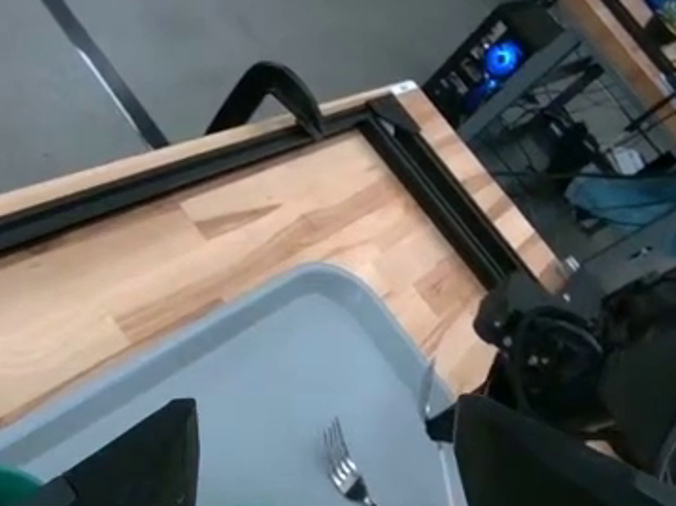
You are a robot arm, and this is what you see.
vertical distance from gripper axis to the fork at 346,474 (tool frame)? Answer in cm. Roughly is fine. Answer: Approximately 22 cm down.
How far away does the fork at 346,474 sit from the point where this was shot? Answer in cm. Roughly is fine. Answer: I'd estimate 48 cm.
How far must the arm move sideways so the gripper is aligned with the fork at 346,474? Answer in cm. Roughly is fine. Answer: From here, 5 cm to the right.
